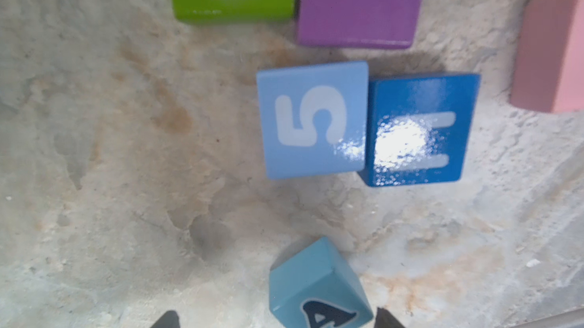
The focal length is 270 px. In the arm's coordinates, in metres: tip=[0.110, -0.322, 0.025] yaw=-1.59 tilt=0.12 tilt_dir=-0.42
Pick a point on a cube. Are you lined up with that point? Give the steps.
Cube: at (420, 107)
Spot straight below the gripper: (279, 317)
Error right in the image ~ 0.038 m
Error up in the image ~ 0.070 m
Image right, in the arm's axes = (cos(yaw), sin(yaw)) = (cos(-1.59), sin(-1.59)) = (-0.019, -1.000)
Image up, in the arm's axes = (-sin(yaw), cos(yaw)) = (1.000, -0.019)
Move = error right * image right + error up * image up = 0.038 * (-0.019, -1.000) + 0.070 * (1.000, -0.019) = (0.069, -0.039) m
New position = tip + move = (0.110, -0.322) + (0.069, -0.039) = (0.179, -0.361) m
Length of the move = sqrt(0.069**2 + (-0.039)**2) = 0.079 m
Lined up (within 0.02 m)? 0.079 >= 0.02, so no
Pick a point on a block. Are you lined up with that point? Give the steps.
Block: at (317, 298)
Spot straight below the gripper: (279, 317)
Error right in the image ~ 0.013 m
Error up in the image ~ 0.009 m
Image right, in the arm's axes = (cos(yaw), sin(yaw)) = (cos(-1.59), sin(-1.59)) = (-0.019, -1.000)
Image up, in the arm's axes = (-sin(yaw), cos(yaw)) = (1.000, -0.019)
Move = error right * image right + error up * image up = 0.013 * (-0.019, -1.000) + 0.009 * (1.000, -0.019) = (0.009, -0.013) m
New position = tip + move = (0.110, -0.322) + (0.009, -0.013) = (0.119, -0.335) m
Length of the move = sqrt(0.009**2 + (-0.013)**2) = 0.016 m
Lined up (within 0.02 m)? 0.016 < 0.02, so yes
